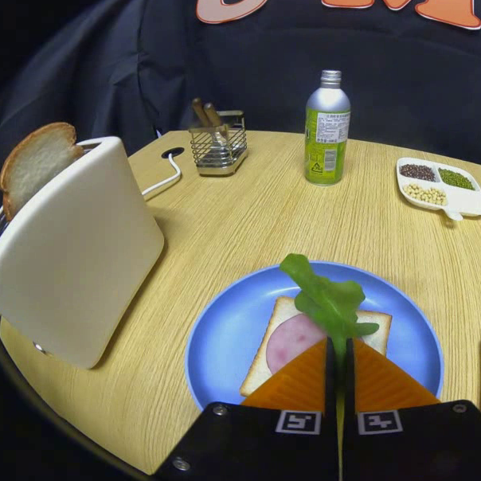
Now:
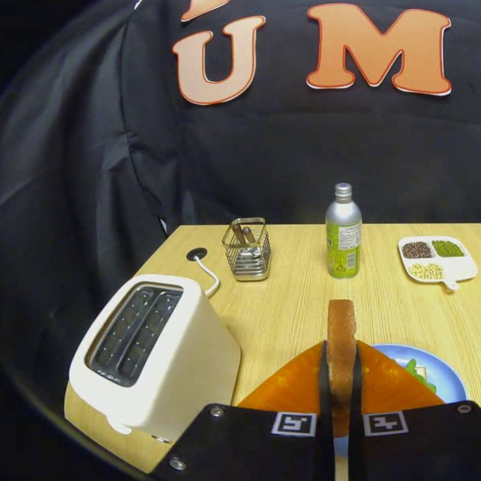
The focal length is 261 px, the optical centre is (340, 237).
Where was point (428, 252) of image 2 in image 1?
[432, 177]
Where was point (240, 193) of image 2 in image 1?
[238, 104]
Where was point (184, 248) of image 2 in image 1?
[164, 148]
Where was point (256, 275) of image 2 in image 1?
[219, 168]
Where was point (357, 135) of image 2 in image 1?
[371, 52]
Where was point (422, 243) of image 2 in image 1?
[426, 167]
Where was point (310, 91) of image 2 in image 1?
[325, 10]
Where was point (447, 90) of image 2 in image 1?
[477, 26]
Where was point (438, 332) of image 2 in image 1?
[422, 268]
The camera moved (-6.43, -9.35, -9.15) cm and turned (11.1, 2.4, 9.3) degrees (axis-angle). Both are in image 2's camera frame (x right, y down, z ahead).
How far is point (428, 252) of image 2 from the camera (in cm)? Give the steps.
In image 1: (432, 177)
Lens distortion: too large to triangulate
Estimated depth ≈ 55.6 cm
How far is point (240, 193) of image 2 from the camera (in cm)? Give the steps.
In image 1: (238, 104)
Lens distortion: too large to triangulate
Estimated depth ≈ 78.0 cm
